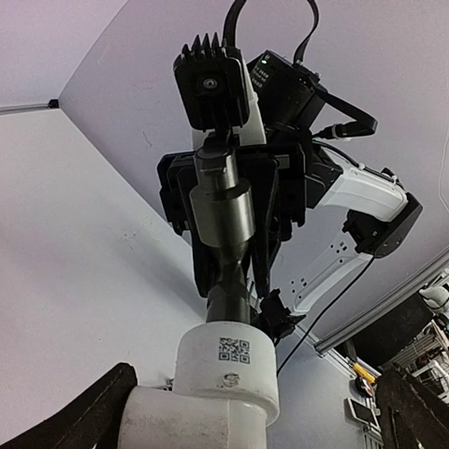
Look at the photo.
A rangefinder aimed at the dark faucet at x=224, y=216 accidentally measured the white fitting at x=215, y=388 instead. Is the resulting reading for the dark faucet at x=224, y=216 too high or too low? Too low.
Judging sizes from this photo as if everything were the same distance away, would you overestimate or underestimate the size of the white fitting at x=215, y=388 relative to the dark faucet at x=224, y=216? Overestimate.
